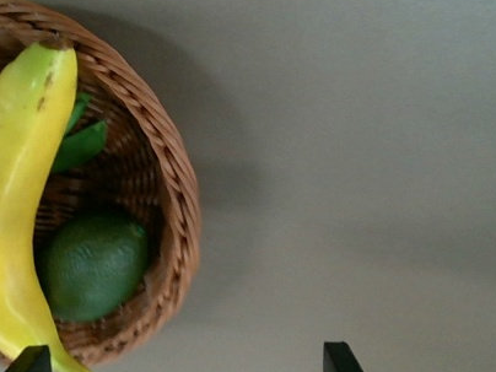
The banana seen at 6,216: nearer than 56 mm to the end effector's fingertips?
a: No
b: Yes
a
